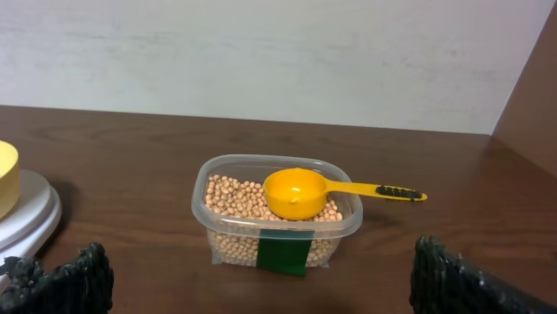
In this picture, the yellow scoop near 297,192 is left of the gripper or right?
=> right
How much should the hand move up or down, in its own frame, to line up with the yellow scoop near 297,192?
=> 8 centimeters down
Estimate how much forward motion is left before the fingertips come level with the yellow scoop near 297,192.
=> 19 centimeters
